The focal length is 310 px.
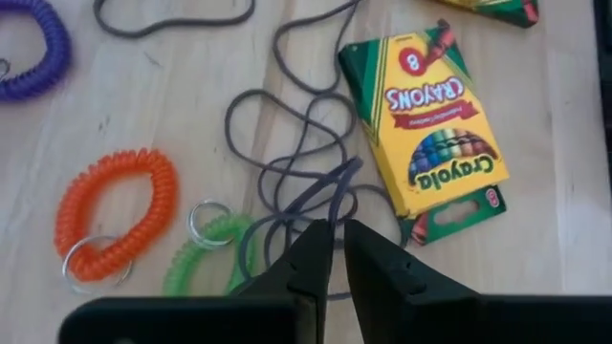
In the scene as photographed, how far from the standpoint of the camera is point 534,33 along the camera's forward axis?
0.210 metres

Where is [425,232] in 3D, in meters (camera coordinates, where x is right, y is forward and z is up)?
(0.060, 0.158, -0.029)

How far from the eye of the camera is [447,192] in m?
0.159

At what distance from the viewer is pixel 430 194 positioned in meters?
0.156

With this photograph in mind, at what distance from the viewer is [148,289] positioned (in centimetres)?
13.2

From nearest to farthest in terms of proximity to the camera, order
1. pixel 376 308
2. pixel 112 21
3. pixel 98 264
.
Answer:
pixel 376 308 < pixel 98 264 < pixel 112 21

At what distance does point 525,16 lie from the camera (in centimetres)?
20.2

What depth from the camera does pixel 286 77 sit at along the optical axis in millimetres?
165

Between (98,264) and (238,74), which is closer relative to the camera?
(98,264)

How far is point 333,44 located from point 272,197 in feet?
0.308

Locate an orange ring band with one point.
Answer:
(115, 215)

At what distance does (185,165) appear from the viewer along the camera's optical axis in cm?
14.5

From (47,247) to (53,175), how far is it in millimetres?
30

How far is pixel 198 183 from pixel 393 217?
9.9 centimetres

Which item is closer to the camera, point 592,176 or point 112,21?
point 112,21

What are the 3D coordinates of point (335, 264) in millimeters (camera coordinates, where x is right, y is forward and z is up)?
(13, 151, -43)

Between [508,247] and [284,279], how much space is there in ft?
0.528

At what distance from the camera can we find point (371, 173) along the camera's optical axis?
164 millimetres
